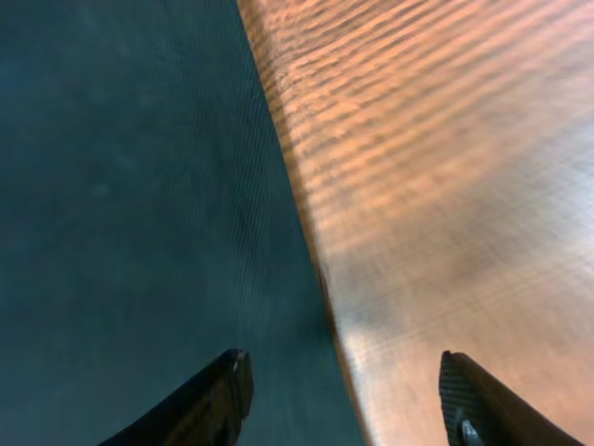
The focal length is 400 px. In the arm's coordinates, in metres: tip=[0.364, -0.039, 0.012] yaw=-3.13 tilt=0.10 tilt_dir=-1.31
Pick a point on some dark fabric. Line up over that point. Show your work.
Dark fabric: at (133, 262)
Going straight down, the gripper lands at: (347, 320)
Error right in the picture ≈ -0.060 m
Error up in the picture ≈ 0.018 m
Picture right, in the arm's axes = (cos(yaw), sin(yaw)) = (cos(-3.13), sin(-3.13)) = (-1.000, -0.012)
Picture up, in the arm's axes = (-sin(yaw), cos(yaw)) = (0.012, -1.000)
Move = error right × picture right + error up × picture up = -0.060 × (-1.000, -0.012) + 0.018 × (0.012, -1.000) = (0.060, -0.017) m
New position = tip + move = (0.364, -0.039) + (0.060, -0.017) = (0.424, -0.056) m
Distance to move = √(0.060² + (-0.017)²) = 0.062 m
Already lined up (within 0.02 m)? 0.062 ≥ 0.02, so no
